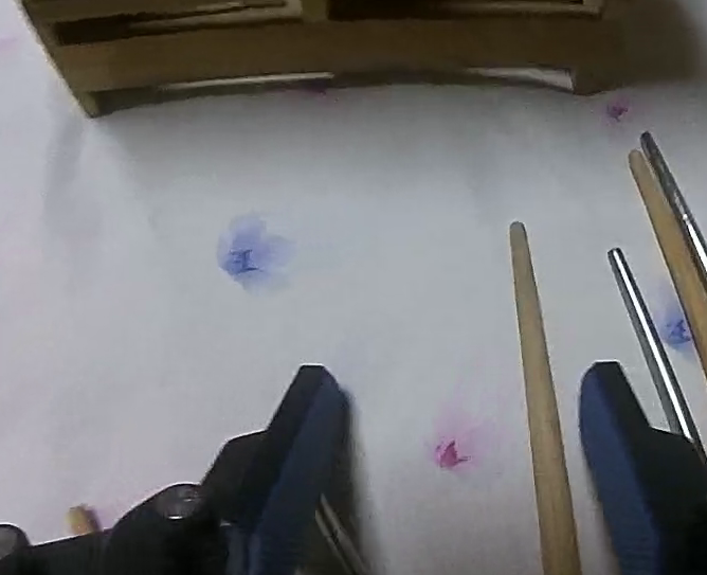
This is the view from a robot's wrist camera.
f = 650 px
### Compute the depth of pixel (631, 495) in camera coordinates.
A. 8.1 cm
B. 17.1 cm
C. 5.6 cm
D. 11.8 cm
A

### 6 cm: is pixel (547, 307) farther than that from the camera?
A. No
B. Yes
B

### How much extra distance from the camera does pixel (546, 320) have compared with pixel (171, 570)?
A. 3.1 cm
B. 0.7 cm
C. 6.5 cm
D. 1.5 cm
C

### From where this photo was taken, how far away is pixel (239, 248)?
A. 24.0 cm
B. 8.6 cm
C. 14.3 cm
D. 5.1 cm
C

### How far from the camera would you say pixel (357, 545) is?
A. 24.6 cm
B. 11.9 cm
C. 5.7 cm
B

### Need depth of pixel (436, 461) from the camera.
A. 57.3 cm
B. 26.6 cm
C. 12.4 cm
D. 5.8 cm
C

